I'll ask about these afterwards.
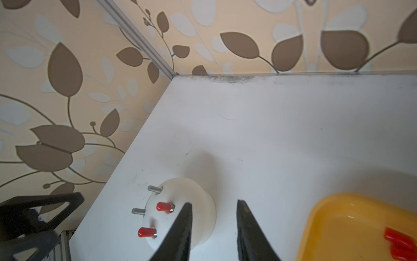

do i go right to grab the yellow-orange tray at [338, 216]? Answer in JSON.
{"value": true}
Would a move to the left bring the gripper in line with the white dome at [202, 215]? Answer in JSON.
{"value": true}
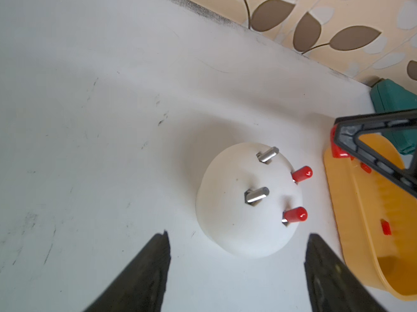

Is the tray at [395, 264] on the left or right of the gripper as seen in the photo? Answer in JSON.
{"value": "right"}
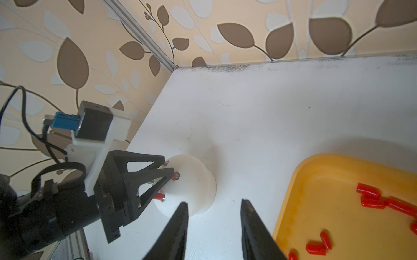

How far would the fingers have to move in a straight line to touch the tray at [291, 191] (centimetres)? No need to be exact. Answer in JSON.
{"value_cm": 17}
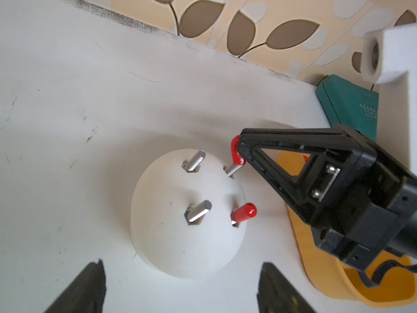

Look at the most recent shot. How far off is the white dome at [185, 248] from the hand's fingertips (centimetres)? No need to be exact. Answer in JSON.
{"value_cm": 9}
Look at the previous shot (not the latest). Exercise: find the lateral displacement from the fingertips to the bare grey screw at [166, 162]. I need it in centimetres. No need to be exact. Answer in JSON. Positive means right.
{"right_cm": -9}
